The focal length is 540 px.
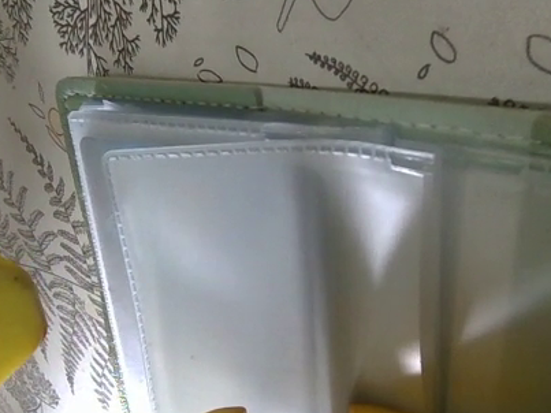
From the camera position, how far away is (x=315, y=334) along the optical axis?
91mm

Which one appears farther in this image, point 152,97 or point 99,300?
point 99,300

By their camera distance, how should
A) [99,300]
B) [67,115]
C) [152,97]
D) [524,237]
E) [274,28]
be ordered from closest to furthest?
1. [524,237]
2. [274,28]
3. [152,97]
4. [67,115]
5. [99,300]

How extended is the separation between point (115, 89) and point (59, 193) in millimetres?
49

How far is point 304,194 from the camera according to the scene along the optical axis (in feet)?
0.270

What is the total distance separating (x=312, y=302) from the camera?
0.089 meters

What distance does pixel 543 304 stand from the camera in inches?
2.52

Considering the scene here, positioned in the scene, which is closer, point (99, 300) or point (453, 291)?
point (453, 291)

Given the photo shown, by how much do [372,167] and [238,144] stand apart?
25 millimetres

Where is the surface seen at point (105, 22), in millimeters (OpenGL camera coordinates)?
(-35, 38, -113)

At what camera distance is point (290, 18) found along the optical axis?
82mm

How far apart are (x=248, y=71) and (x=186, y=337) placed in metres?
0.060

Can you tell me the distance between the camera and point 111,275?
0.439ft

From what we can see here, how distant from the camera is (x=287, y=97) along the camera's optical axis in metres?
0.086

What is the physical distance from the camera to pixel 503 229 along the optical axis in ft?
0.212

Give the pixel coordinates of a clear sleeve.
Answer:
(234, 268)

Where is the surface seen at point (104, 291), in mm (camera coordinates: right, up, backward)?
(-48, -24, -150)

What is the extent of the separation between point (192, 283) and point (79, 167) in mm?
48
